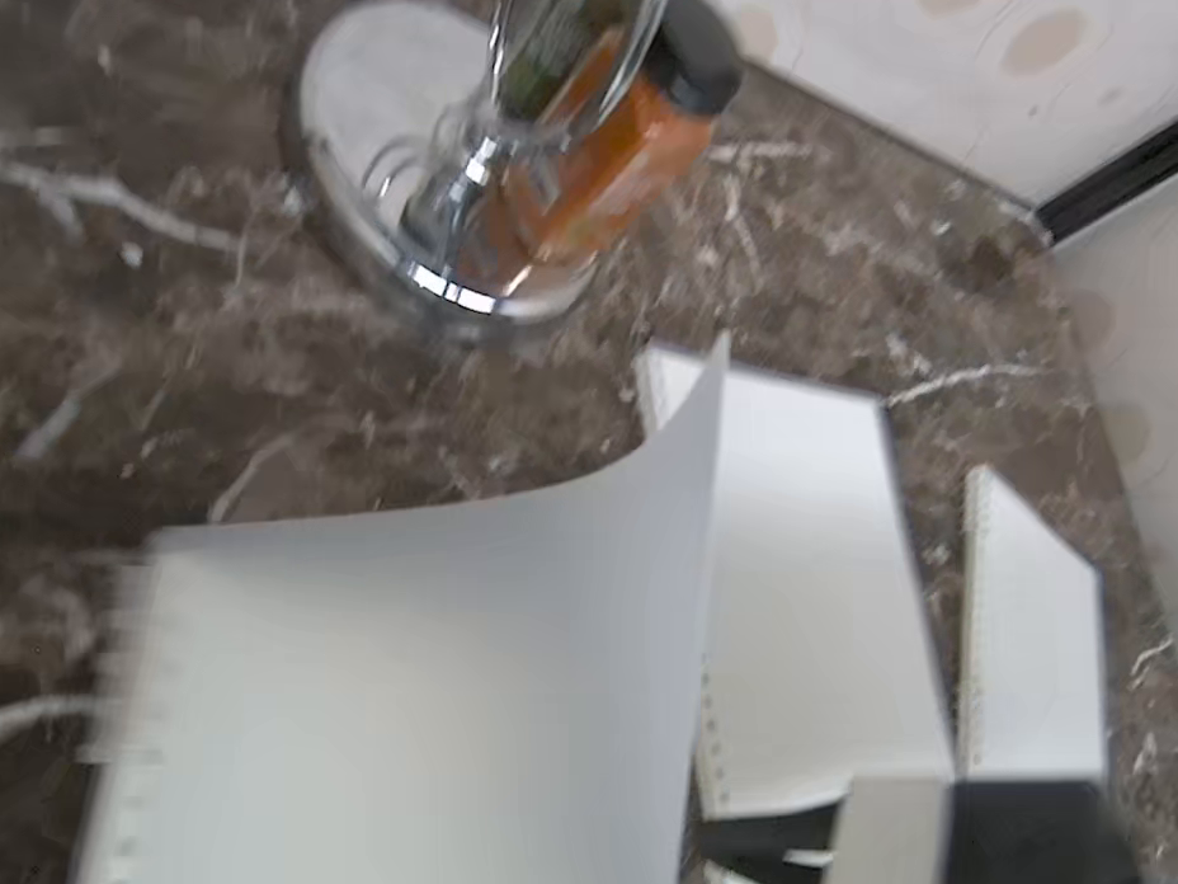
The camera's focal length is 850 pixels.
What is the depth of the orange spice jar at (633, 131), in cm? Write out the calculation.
Physical size: about 12.7 cm
Edge pixels: (500, 273), (729, 31)
Size in the image = sqrt((729 - 500)^2 + (273 - 31)^2) = 333 px
Distance = focal length * physical size / size in the image = 850 * 12.7 / 333 = 32.4 cm
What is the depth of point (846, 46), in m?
0.62
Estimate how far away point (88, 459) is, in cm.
26.2
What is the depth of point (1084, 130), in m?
0.75
